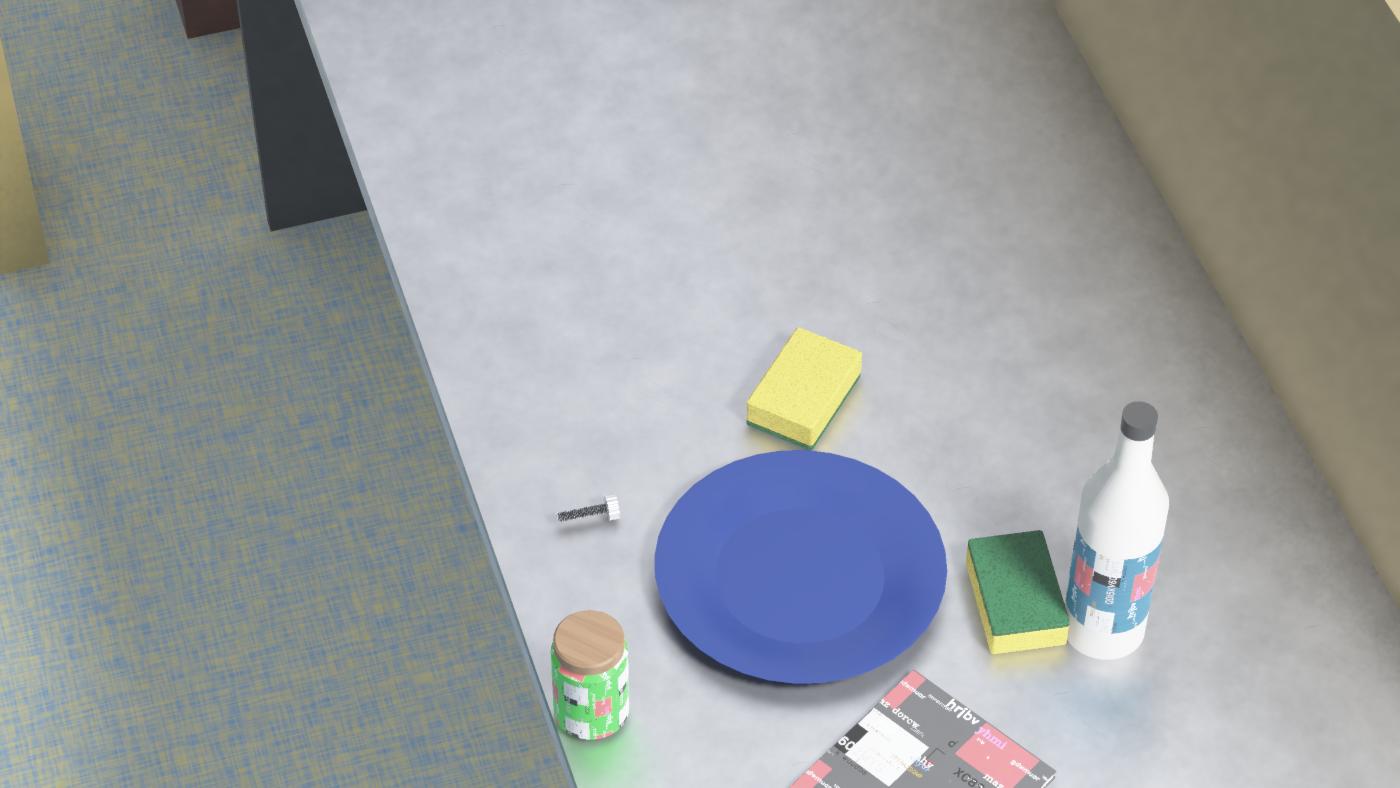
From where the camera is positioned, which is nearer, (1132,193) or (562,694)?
(562,694)

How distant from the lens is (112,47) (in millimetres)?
4573

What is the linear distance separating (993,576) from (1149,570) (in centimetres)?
16.5

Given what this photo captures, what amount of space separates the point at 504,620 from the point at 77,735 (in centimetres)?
52.8

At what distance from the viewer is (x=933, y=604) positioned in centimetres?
292.8

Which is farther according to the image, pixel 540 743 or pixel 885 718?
pixel 540 743

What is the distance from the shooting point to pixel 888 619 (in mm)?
2931

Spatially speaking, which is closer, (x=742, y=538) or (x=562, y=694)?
(x=562, y=694)

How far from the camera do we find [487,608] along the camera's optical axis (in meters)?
3.938

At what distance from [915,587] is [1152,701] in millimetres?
239

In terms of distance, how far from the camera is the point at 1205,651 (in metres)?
2.922

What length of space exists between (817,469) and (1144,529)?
0.380 metres

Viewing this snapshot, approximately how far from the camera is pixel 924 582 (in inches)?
116.15

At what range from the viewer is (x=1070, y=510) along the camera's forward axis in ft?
9.928

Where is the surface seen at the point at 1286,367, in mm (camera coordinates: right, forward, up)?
(562, 3080, 25)

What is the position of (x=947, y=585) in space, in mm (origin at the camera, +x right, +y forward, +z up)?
(229, 2968, -177)

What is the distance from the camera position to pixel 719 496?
9.892 feet
